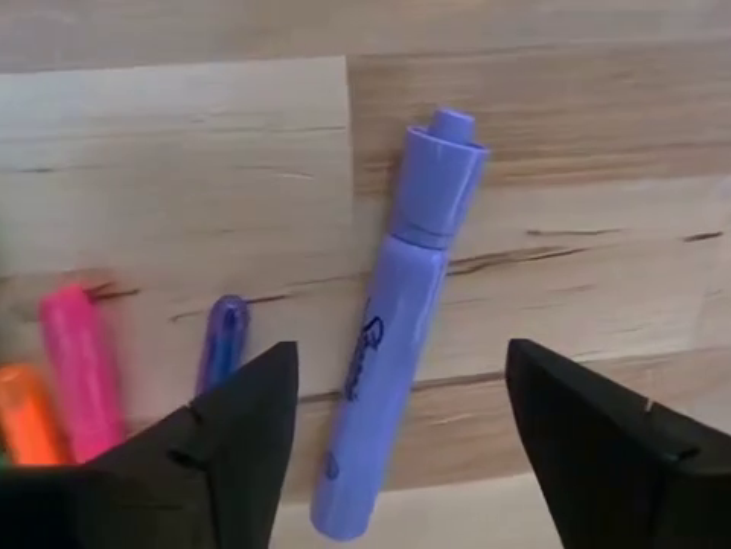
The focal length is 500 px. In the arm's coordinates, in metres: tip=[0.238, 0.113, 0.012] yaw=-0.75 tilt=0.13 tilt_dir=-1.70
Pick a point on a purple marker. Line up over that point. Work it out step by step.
Purple marker: pixel (396, 319)
Where the gripper would land: (399, 317)
Offset right in the image ≈ -0.001 m
Offset up in the image ≈ -0.001 m
Image right, in the arm's axes = (cos(yaw), sin(yaw)) = (cos(-0.75), sin(-0.75)) = (0.732, -0.682)
Image up, in the arm's axes = (-sin(yaw), cos(yaw)) = (0.682, 0.732)
Move = offset right · image right + offset up · image up = -0.001 · (0.732, -0.682) + (-0.001) · (0.682, 0.732) = (-0.001, 0.000) m
Target = tip + move = (0.238, 0.113) + (-0.001, 0.000) = (0.237, 0.113) m
Length of the move = √((-0.001)² + 0.000²) = 0.001 m
Lined up before the move (within 0.02 m)? 0.001 < 0.02, so yes
